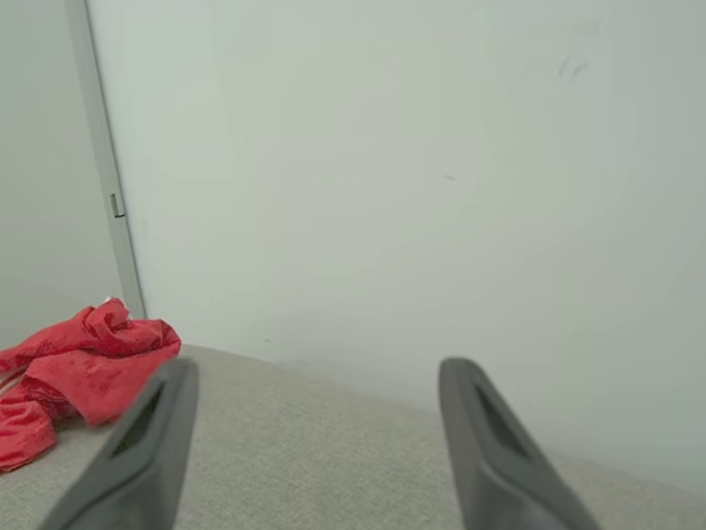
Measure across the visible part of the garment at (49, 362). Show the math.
True span ≈ 7.0 cm
Endpoints: (35, 334), (76, 414)
Apparent span = sqrt((76 - 35)^2 + (414 - 334)^2) = 90 px
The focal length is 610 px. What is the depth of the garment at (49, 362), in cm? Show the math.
Distance from the camera = focal length * true span / apparent span = 610 * 7.0 / 90 = 47.4 cm
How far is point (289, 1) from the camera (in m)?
0.63
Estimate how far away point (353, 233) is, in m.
0.67
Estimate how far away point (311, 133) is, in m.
0.66
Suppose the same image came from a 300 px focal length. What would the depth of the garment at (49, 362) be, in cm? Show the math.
Distance from the camera = focal length * true span / apparent span = 300 * 7.0 / 90 = 23.3 cm
